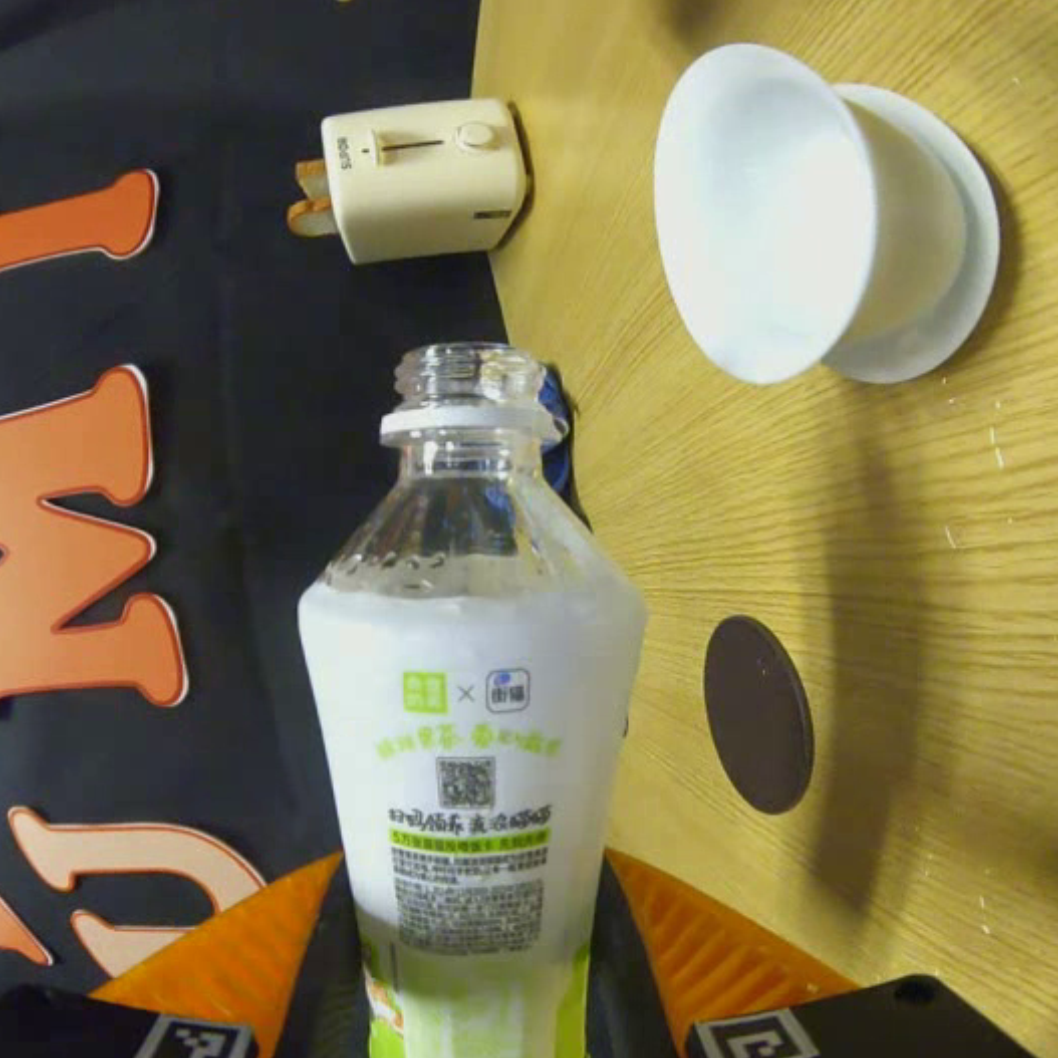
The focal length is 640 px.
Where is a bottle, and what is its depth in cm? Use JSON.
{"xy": [472, 613], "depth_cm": 8.3}
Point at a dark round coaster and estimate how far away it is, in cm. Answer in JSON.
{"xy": [749, 673], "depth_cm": 24.3}
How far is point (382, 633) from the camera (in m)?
0.085
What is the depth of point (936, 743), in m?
0.130
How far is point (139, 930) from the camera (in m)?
0.558
